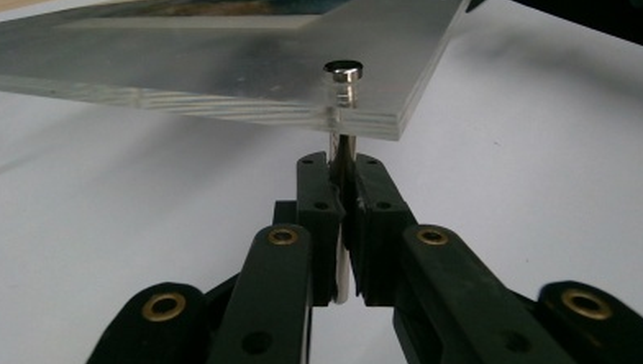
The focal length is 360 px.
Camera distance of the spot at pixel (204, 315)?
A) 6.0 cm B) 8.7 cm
A) 6.0 cm
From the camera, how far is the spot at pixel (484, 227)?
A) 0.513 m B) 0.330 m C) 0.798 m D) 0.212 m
D) 0.212 m
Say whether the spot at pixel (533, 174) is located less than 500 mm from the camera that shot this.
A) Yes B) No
A) Yes
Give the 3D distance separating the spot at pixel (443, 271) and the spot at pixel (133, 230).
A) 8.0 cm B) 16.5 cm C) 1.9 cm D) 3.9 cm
B) 16.5 cm
